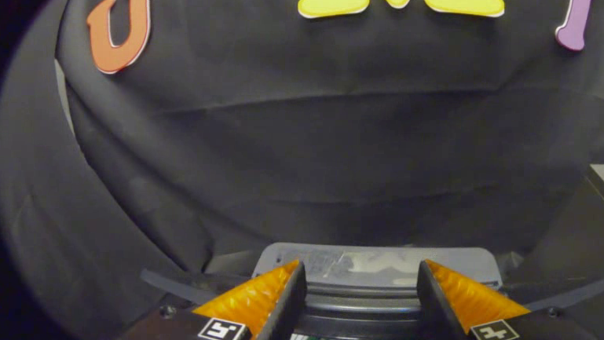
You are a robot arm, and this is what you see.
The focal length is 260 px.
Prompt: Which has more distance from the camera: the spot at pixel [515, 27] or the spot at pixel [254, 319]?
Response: My answer is the spot at pixel [515, 27].

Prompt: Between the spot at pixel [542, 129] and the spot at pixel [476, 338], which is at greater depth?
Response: Probably the spot at pixel [542, 129].

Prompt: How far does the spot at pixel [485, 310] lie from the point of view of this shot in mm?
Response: It's roughly 73 millimeters from the lens.

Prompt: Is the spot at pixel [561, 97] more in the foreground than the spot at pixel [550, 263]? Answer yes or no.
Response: no

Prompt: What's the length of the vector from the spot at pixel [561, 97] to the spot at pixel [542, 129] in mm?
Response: About 109 millimeters apart.

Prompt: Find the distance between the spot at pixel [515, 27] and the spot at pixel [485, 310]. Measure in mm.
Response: It's about 528 millimeters.

